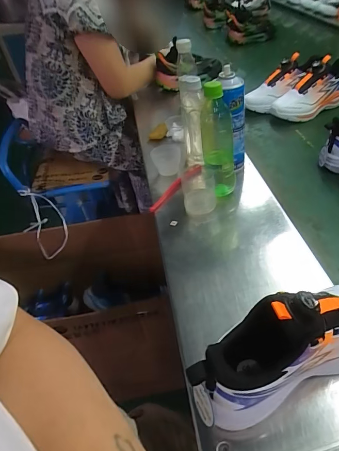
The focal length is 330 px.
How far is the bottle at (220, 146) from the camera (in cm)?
62.7
